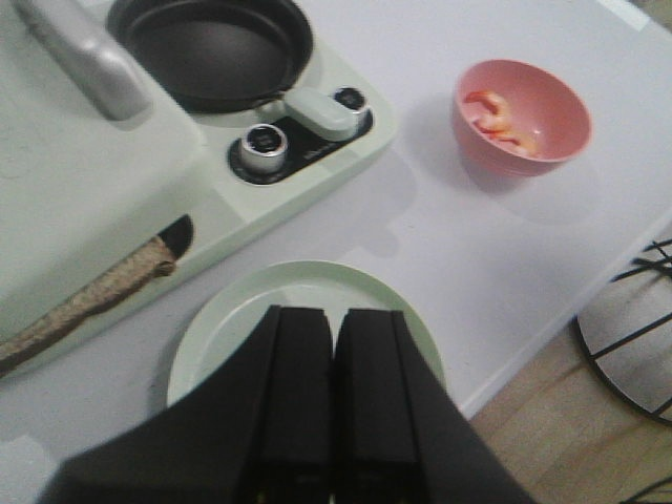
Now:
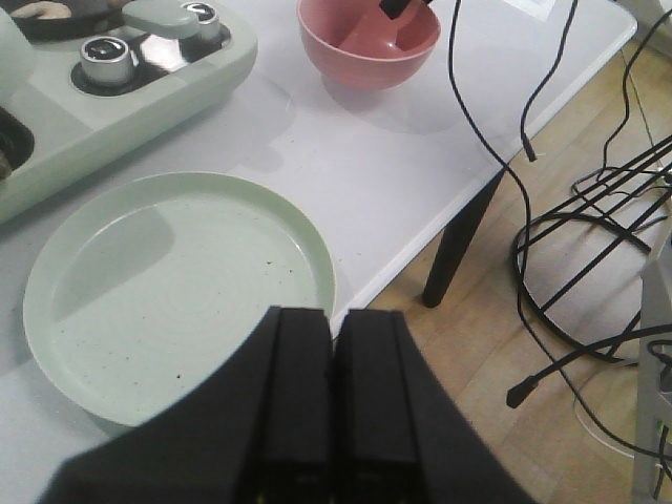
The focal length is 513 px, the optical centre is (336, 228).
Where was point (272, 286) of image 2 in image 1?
hidden
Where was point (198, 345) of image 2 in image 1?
hidden
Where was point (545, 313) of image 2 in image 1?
[597, 361]
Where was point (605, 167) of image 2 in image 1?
out of view
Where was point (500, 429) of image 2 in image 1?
[534, 472]
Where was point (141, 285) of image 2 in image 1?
hidden
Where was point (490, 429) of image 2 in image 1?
[523, 470]
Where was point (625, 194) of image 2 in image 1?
out of view
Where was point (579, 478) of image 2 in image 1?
out of view
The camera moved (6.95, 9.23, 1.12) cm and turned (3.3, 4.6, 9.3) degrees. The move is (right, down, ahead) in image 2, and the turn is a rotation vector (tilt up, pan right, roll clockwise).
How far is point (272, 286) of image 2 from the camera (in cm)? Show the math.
Match in image 1: hidden, so can't triangulate
Depth ≈ 34.9 cm
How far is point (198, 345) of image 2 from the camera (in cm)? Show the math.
Match in image 1: hidden, so can't triangulate
Depth ≈ 31.5 cm
